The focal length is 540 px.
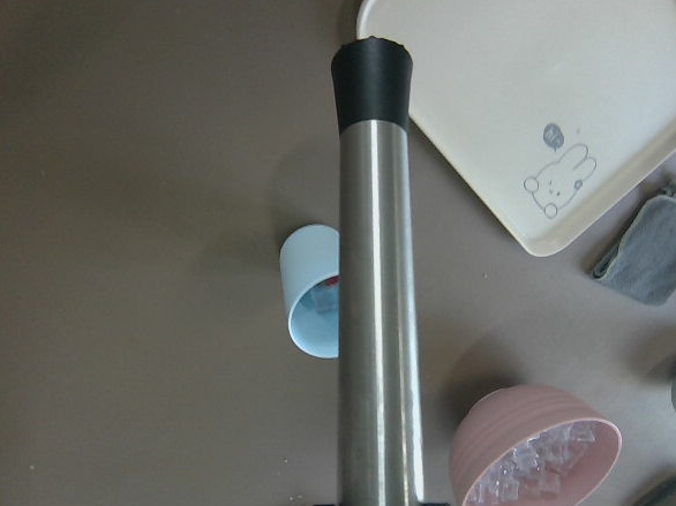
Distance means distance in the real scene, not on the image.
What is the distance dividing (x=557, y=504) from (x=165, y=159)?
59.9 centimetres

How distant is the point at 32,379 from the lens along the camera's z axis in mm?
440

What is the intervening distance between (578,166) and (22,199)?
1.467ft

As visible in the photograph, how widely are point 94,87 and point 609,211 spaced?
0.466 meters

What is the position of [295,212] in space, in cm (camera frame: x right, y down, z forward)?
(-3.3, -3.2, 42.5)

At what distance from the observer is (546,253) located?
0.517 meters

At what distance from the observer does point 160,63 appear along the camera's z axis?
1.109 feet

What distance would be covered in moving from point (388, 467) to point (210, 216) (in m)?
0.307

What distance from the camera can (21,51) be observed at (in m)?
0.312

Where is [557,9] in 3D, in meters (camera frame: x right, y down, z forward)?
(0.163, -0.180, 0.393)

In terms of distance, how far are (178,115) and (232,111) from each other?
0.118 ft

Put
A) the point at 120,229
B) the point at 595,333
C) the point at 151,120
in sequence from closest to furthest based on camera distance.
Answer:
the point at 151,120
the point at 120,229
the point at 595,333

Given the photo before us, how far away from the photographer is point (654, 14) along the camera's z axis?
41.8cm

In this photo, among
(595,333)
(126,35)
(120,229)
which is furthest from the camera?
(595,333)

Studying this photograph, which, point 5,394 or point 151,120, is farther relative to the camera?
point 5,394

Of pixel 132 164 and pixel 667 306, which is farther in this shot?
pixel 667 306

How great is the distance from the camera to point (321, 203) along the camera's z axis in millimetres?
427

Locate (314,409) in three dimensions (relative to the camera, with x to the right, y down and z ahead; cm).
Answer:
(-2.5, 16.3, 56.0)

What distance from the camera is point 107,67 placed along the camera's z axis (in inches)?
13.00

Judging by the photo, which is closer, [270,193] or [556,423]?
[270,193]

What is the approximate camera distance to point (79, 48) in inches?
12.61

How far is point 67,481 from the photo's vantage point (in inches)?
20.21

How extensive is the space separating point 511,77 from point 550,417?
33.2cm
